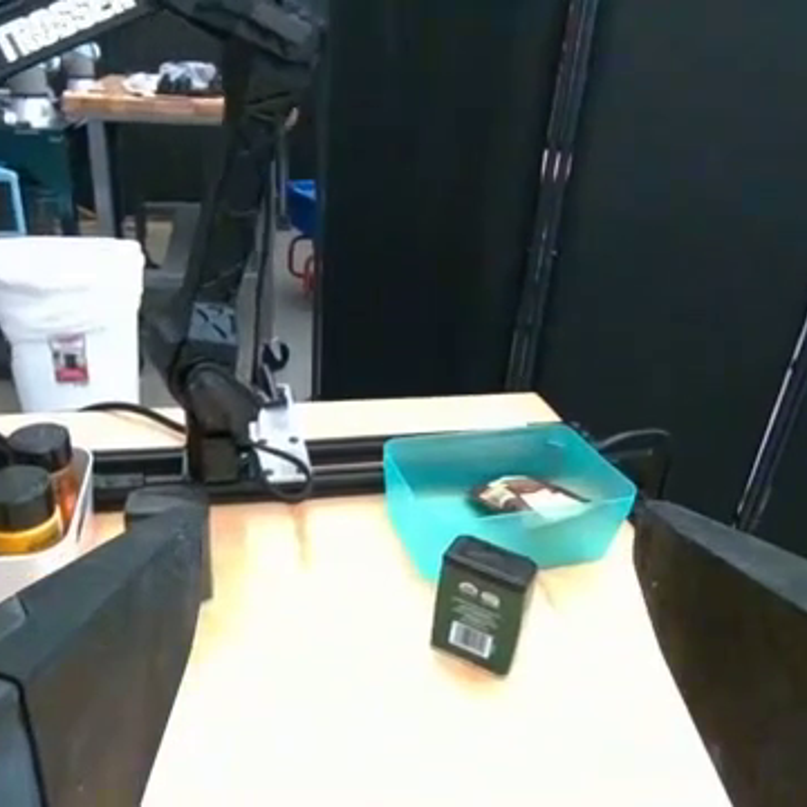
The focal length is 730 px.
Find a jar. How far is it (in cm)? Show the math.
Location: (16, 489)
Edges: (14, 467), (26, 552)
Size in pixels = sqrt((26 - 14)^2 + (552 - 467)^2) = 86 px
Actual size: about 5.4 cm
Distance from the camera = focal length * actual size / size in pixels = 730 * 5.4 / 86 = 45.8 cm
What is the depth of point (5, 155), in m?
2.261
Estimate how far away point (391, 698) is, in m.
0.465
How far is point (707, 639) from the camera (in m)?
0.087
